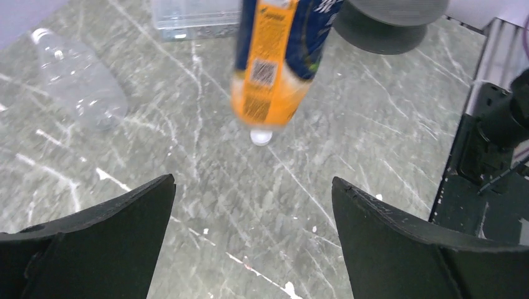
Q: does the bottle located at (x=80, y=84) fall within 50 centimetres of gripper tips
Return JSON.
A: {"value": true}
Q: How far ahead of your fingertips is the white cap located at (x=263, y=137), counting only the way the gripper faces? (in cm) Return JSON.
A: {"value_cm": 18.2}
